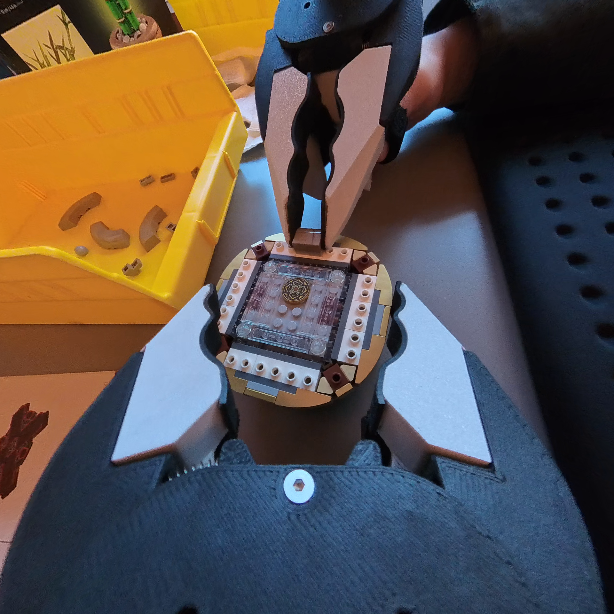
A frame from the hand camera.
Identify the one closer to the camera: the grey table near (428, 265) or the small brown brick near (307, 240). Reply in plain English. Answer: Should be the small brown brick.
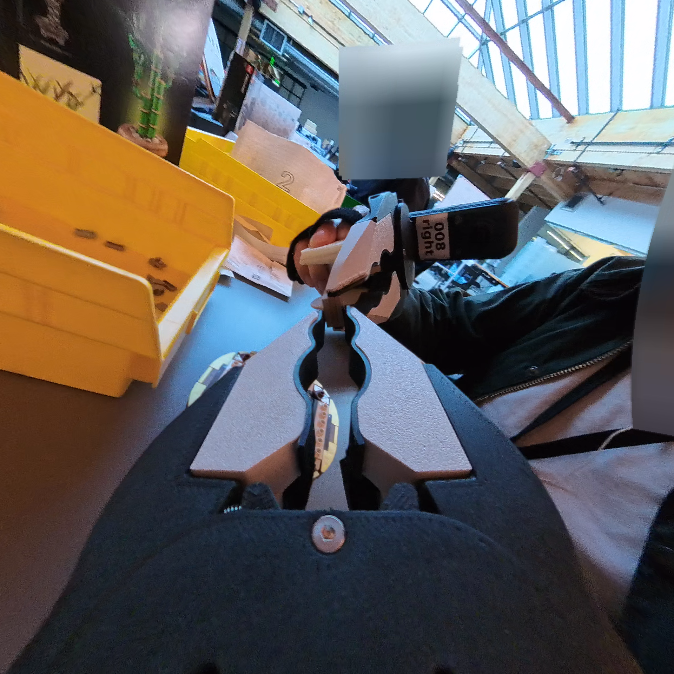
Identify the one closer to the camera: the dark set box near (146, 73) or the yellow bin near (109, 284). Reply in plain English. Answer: Should be the yellow bin.
